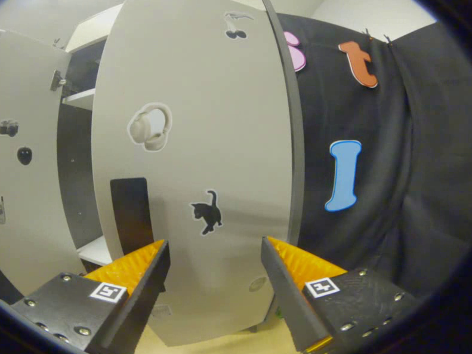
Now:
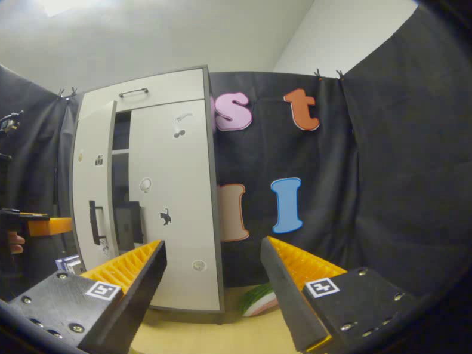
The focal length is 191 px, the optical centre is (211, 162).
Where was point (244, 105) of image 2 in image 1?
[295, 46]
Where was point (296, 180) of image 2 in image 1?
[357, 144]
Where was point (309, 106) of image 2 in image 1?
[366, 62]
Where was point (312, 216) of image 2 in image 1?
[368, 192]
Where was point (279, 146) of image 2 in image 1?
[339, 100]
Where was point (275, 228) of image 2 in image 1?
[328, 204]
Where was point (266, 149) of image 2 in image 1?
[324, 102]
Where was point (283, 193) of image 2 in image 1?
[342, 159]
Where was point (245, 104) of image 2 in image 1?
[296, 44]
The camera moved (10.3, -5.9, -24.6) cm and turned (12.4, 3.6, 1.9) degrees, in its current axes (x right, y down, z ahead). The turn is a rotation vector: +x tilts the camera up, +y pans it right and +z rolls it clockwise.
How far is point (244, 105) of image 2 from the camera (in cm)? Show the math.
In image 1: (295, 46)
Lens distortion: too large to triangulate
Depth ≈ 93.2 cm
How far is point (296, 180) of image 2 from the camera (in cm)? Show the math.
In image 1: (357, 144)
Lens distortion: too large to triangulate
Depth ≈ 86.1 cm
